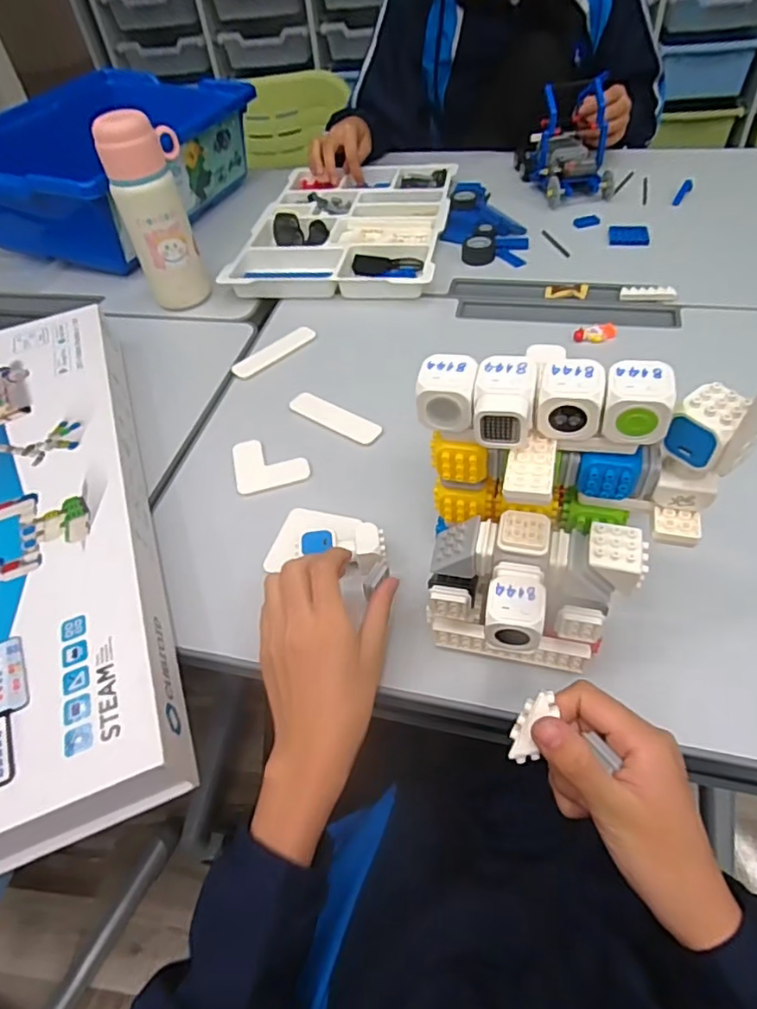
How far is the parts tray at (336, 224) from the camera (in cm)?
83.9
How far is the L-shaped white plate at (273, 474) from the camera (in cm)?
55.5
